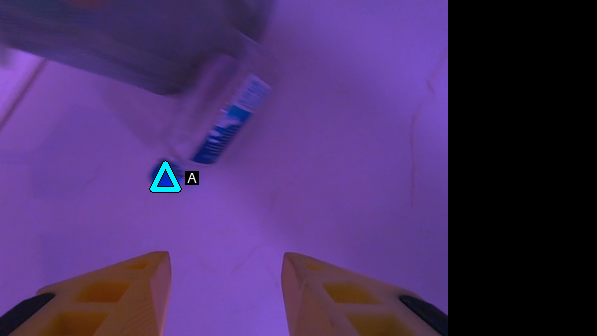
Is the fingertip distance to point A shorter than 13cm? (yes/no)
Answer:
No
